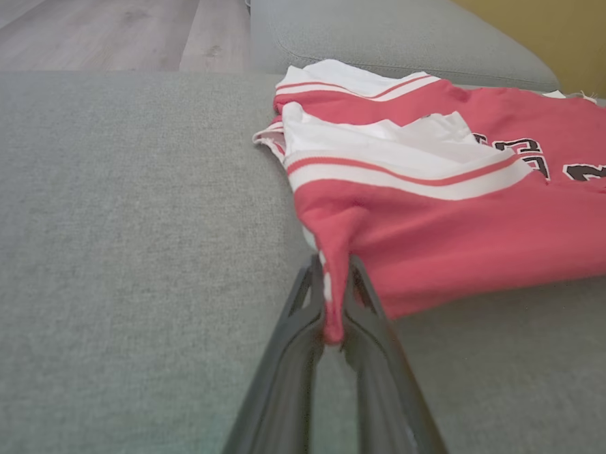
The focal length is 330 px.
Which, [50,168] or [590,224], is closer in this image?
[590,224]

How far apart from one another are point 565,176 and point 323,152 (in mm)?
177

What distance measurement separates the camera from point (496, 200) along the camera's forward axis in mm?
160

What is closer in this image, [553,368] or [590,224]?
[553,368]

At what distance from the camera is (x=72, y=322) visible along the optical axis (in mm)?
131

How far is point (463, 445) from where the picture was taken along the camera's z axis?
11.0 centimetres

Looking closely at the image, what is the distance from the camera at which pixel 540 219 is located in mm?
156

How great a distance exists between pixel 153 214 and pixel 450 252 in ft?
0.472

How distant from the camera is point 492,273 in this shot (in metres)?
0.134

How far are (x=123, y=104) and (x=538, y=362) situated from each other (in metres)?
0.301

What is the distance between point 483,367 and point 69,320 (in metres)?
0.165

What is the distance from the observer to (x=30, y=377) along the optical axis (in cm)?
11.7

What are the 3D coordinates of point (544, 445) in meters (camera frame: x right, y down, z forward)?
(0.090, 0.082, 0.111)

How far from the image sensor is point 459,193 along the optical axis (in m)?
0.167

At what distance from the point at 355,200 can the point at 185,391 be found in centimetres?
9.7

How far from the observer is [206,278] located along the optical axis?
148 millimetres

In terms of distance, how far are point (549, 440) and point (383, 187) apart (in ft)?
0.394

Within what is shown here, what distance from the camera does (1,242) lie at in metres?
0.156

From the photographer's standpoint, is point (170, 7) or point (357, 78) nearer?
point (357, 78)

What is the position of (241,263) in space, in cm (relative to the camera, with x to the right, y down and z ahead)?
(-2.8, 1.7, 15.4)

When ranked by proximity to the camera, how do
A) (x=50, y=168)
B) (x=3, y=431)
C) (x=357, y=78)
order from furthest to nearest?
(x=357, y=78) → (x=50, y=168) → (x=3, y=431)

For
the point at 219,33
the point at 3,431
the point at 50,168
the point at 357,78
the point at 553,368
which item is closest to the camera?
the point at 3,431

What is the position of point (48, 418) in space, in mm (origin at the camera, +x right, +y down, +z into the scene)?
(-83, 62, 109)
